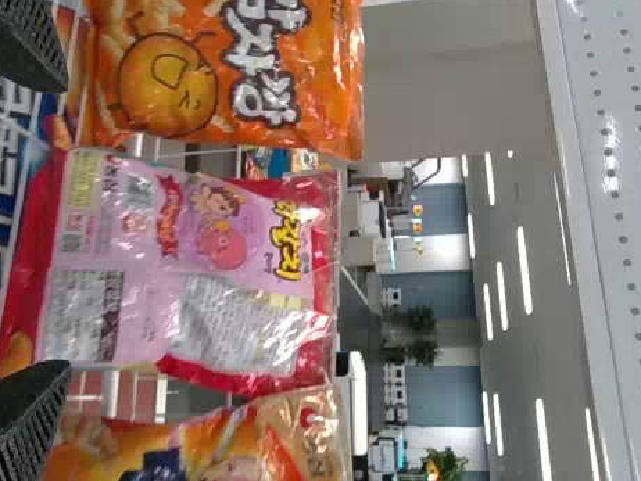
(1) what is distance of point x=40, y=343 to the camera
(Unit: cm)
Solution: Approximately 29.6 cm.
(2) What depth would a depth sensor at the camera report for point x=272, y=165? (Unit: cm)
Solution: The depth is 151.7 cm.
(3) How far is point x=133, y=272 to point x=627, y=29? (Unit: cm)
Solution: Straight line: 39.3 cm.
(4) whats closer to the camera point x=276, y=218 or point x=121, y=368
Solution: Point x=121, y=368 is nearer.
(5) What is the depth value of point x=133, y=272? (Unit: cm)
Solution: About 31.6 cm from the camera.
(6) Which is nearest the camera out of point x=627, y=29 and point x=308, y=455?
Solution: The nearer one is point x=308, y=455.
(7) what is distance between point x=40, y=343 and point x=272, y=165
(Unit: cm)
Solution: Somewhere around 125.0 cm.
